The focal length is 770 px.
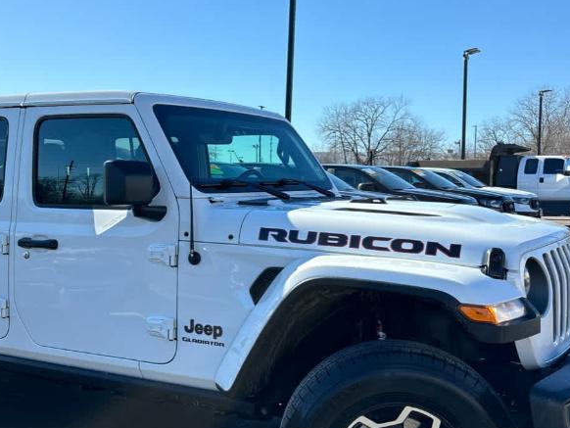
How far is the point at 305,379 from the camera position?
10.2ft

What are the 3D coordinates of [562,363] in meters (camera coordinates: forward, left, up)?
(3.29, -1.14, -0.62)

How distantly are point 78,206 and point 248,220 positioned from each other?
0.93 meters

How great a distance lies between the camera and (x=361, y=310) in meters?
3.44

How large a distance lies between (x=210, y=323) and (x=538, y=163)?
21.3 metres

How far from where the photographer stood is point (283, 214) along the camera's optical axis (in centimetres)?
332

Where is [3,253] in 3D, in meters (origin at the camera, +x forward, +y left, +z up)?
(3.81, 1.44, -0.20)

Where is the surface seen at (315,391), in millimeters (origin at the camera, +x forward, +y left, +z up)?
(2987, -117, -687)

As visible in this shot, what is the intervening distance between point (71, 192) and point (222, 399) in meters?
1.29

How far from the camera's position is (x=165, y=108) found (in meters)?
3.74

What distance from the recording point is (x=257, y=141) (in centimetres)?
423

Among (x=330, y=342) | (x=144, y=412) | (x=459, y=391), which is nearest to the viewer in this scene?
(x=459, y=391)

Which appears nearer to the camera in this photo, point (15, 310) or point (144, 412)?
point (15, 310)

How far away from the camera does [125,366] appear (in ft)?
11.5

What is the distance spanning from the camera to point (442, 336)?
11.2 feet

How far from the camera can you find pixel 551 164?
2298 cm

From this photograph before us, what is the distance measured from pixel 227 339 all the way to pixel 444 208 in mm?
1269

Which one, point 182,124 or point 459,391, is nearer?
point 459,391

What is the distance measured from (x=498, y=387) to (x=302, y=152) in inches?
73.7

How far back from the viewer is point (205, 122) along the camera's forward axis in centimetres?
391

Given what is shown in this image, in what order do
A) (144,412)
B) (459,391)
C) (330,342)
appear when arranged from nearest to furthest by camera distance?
(459,391), (330,342), (144,412)

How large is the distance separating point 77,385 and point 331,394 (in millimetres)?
1424
